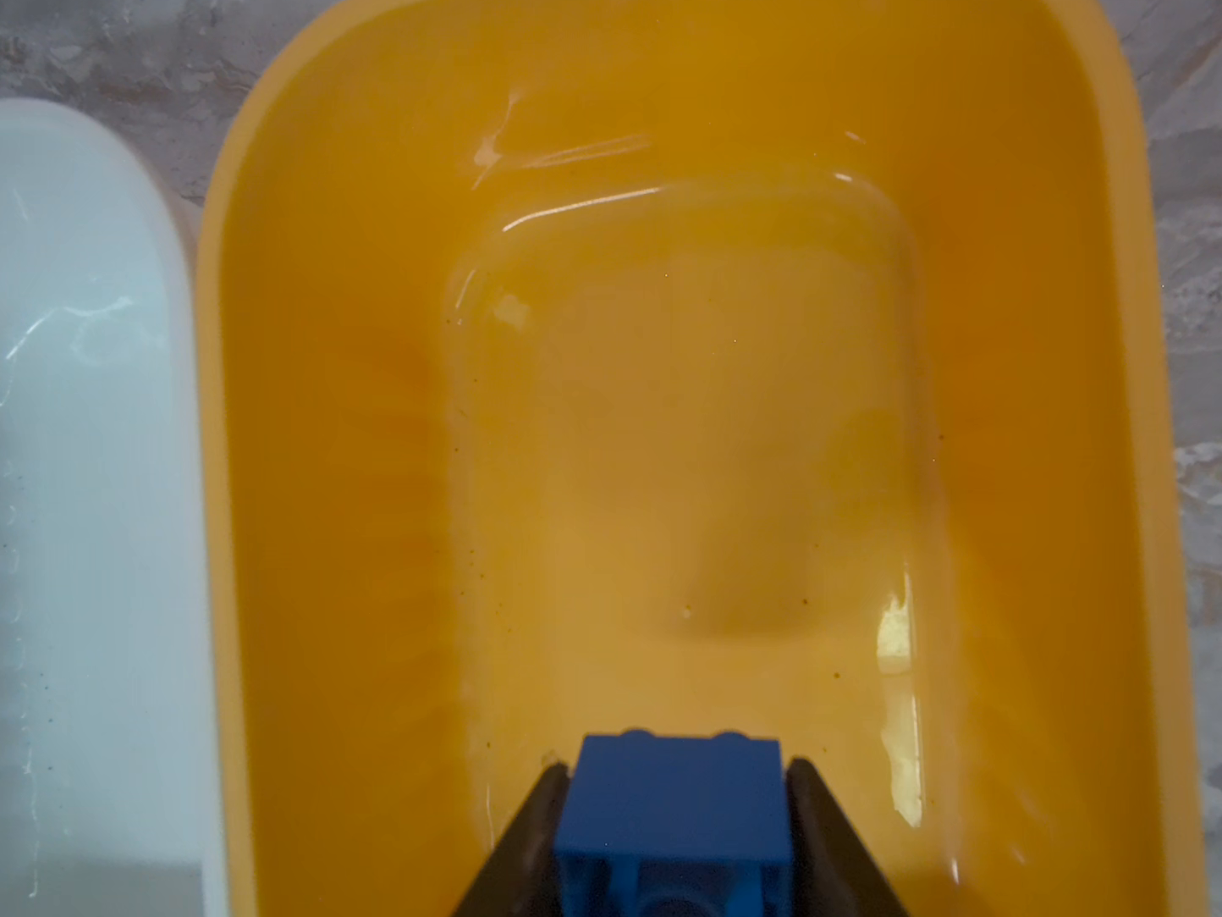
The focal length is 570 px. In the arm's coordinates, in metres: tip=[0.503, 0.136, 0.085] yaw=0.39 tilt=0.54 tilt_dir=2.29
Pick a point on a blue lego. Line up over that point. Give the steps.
Blue lego: at (673, 850)
Going straight down, the gripper lands at: (668, 795)
Error right in the image ≈ 0.005 m
Error up in the image ≈ 0.004 m
Image right, in the arm's axes = (cos(yaw), sin(yaw)) = (cos(0.39), sin(0.39)) = (0.925, 0.380)
Image up, in the arm's axes = (-sin(yaw), cos(yaw)) = (-0.380, 0.925)
Move = error right * image right + error up * image up = 0.005 * (0.925, 0.380) + 0.004 * (-0.380, 0.925) = (0.003, 0.006) m
Target = tip + move = (0.503, 0.136) + (0.003, 0.006) = (0.506, 0.142) m
Length of the move = sqrt(0.003^2 + 0.006^2) = 0.007 m
Lined up to begin with (within 0.02 m)? 0.007 < 0.02, so yes
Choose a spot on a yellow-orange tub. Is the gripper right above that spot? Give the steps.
Yellow-orange tub: at (684, 381)
Going straight down, the gripper lands at: (668, 795)
Error right in the image ≈ -0.007 m (measured parallel to the ground, though from here the point appears right of the landing spot)
Error up in the image ≈ 0.076 m
Image right, in the arm's axes = (cos(yaw), sin(yaw)) = (cos(0.39), sin(0.39)) = (0.925, 0.380)
Image up, in the arm's axes = (-sin(yaw), cos(yaw)) = (-0.380, 0.925)
Move = error right * image right + error up * image up = -0.007 * (0.925, 0.380) + 0.076 * (-0.380, 0.925) = (-0.035, 0.068) m
Target = tip + move = (0.503, 0.136) + (-0.035, 0.068) = (0.468, 0.204) m
Length of the move = sqrt((-0.035)^2 + 0.068^2) = 0.076 m
Lined up (within 0.02 m)? 0.076 >= 0.02, so no
